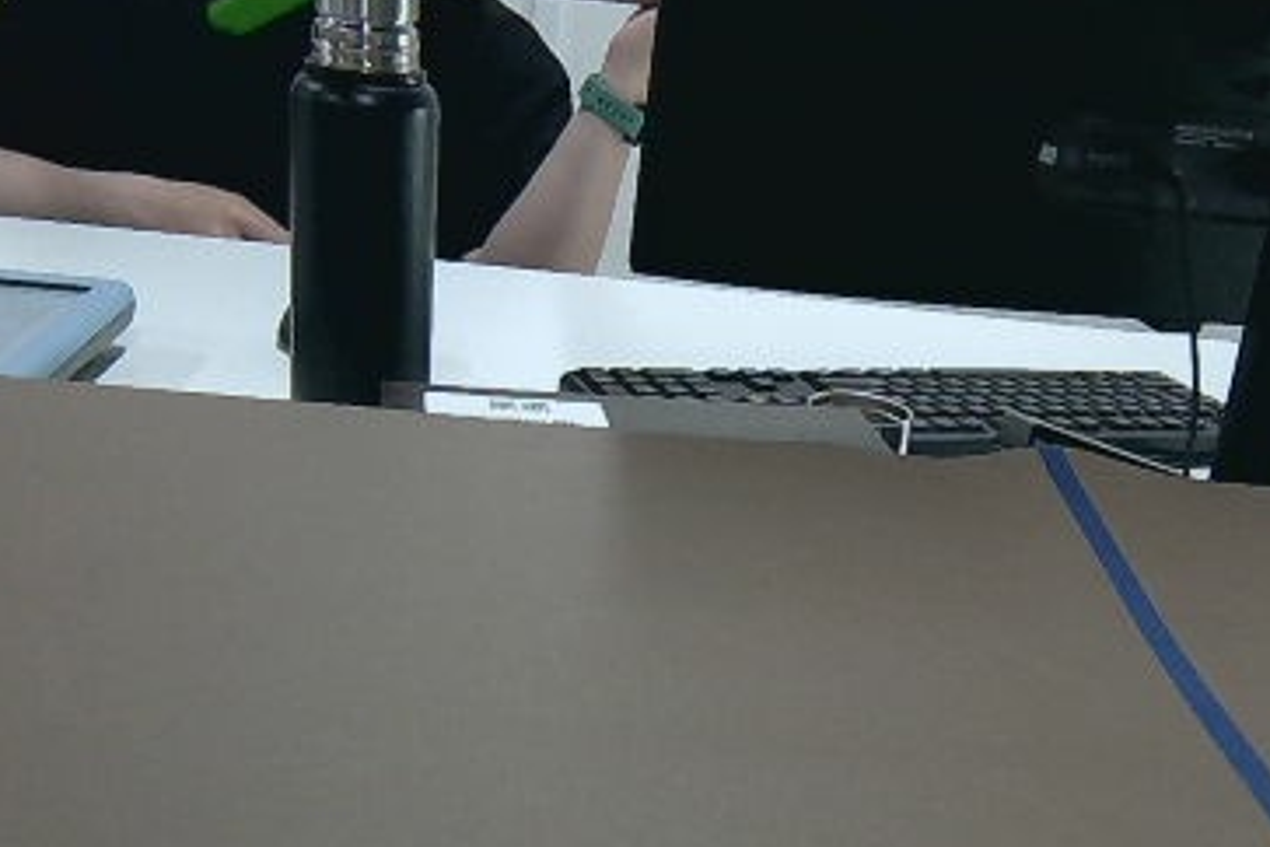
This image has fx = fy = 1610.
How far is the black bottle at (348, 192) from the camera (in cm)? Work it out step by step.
True span ≈ 6.8 cm
Edge pixels: (292, 192), (435, 192)
Span in pixels = 435 - 292 = 143 px
Distance from the camera = focal length × true span / span in pixels = 1610 × 6.8 / 143 = 76.6 cm
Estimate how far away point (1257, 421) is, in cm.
70.6
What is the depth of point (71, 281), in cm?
92.3
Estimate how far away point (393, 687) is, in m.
0.404
